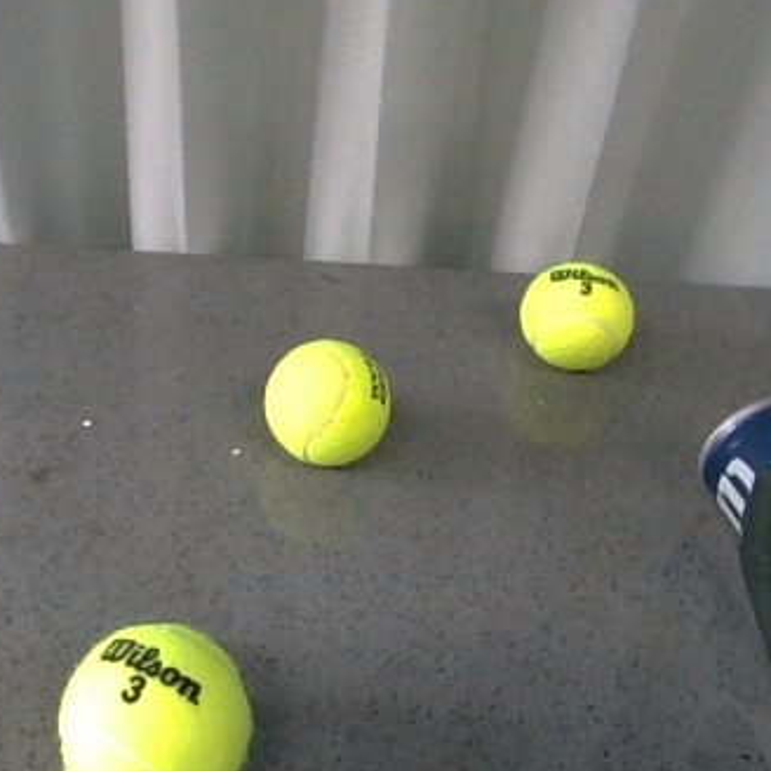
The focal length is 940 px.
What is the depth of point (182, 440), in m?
0.528
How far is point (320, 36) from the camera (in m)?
0.633
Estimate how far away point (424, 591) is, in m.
0.442
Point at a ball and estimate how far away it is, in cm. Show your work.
Pixel: (153, 720)
Endpoints: (59, 726), (250, 726)
Apparent span = 250 - 59 = 191 px
Real span ≈ 6.7 cm
Depth = focal length · real span / apparent span = 940 · 6.7 / 191 = 33.0 cm
